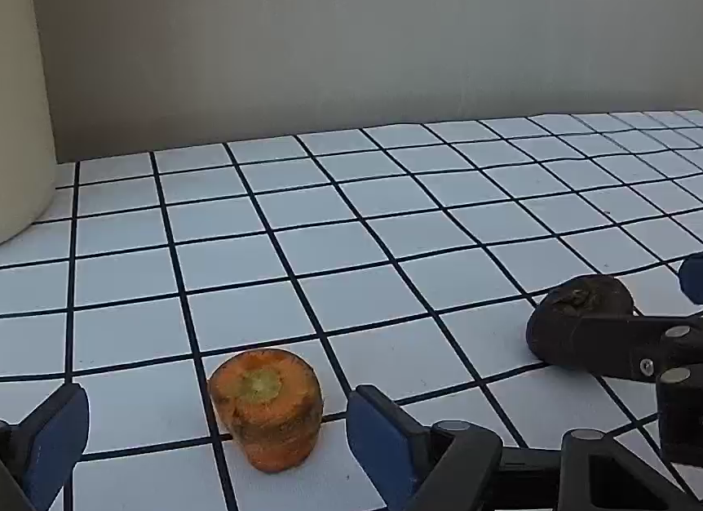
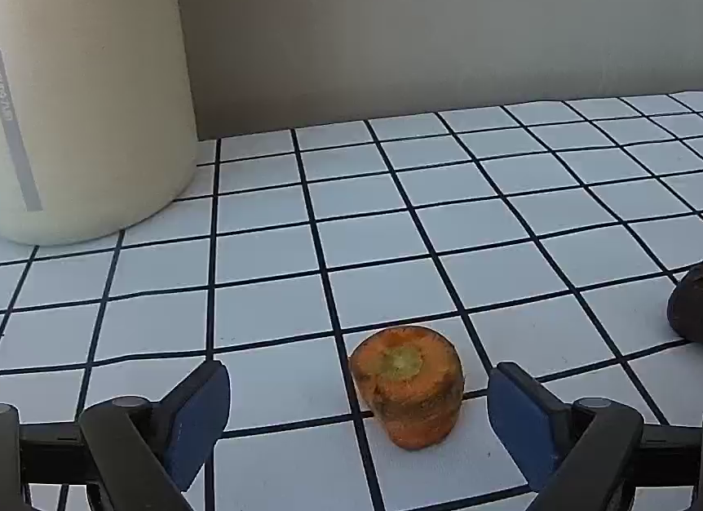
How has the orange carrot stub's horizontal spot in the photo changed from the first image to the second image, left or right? right
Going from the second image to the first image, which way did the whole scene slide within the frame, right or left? left
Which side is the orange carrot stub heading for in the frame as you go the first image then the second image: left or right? right
